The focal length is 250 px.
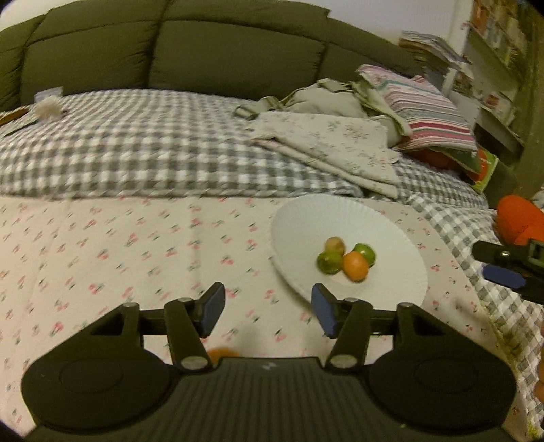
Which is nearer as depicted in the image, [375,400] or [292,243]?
[375,400]

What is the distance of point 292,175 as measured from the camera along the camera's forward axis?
410 mm

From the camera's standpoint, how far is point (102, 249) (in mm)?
258

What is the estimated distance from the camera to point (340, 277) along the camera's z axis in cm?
30.2

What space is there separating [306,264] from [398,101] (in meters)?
0.57

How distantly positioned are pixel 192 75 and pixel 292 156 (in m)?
0.53

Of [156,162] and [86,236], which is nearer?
[86,236]

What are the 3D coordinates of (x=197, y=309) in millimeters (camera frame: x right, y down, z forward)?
(-29, 33, 98)

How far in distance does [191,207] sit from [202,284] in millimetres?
126

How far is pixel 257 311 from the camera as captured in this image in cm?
24.8

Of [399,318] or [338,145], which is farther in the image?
[338,145]

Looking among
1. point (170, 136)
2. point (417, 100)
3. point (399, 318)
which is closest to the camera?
point (399, 318)

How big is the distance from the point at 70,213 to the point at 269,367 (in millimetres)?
370

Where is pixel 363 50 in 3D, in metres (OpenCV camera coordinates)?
(0.376, -0.706, 0.772)

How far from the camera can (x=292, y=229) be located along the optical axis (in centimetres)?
31.5

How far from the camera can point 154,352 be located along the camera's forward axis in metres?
0.19

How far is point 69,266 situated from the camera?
227mm

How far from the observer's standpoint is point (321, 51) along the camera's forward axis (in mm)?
735

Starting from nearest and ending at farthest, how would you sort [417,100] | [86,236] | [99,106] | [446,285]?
1. [86,236]
2. [446,285]
3. [99,106]
4. [417,100]

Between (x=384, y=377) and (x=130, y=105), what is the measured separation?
0.68m

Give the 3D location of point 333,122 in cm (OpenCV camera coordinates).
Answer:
(15.2, -25.1, 54.8)

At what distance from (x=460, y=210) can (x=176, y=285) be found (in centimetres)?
52.7

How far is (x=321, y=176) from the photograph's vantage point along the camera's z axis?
1.407 feet
